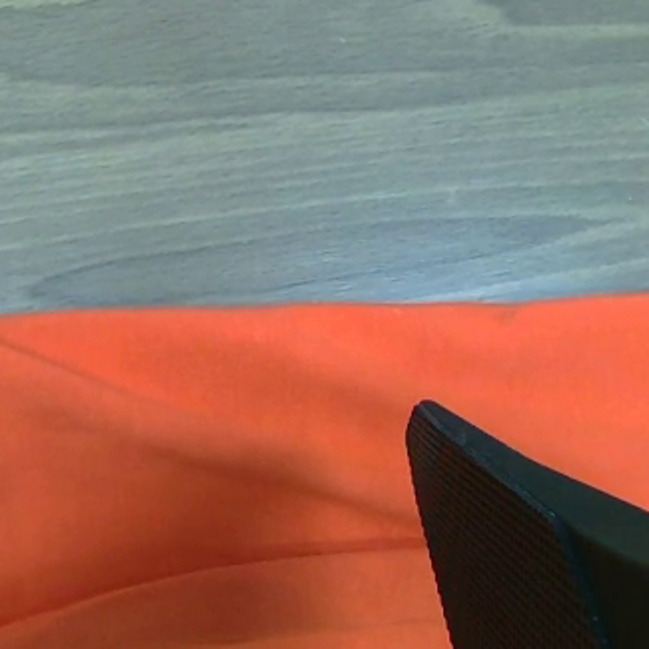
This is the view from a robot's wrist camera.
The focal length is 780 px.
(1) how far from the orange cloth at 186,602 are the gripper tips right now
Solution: 57 mm in a straight line.
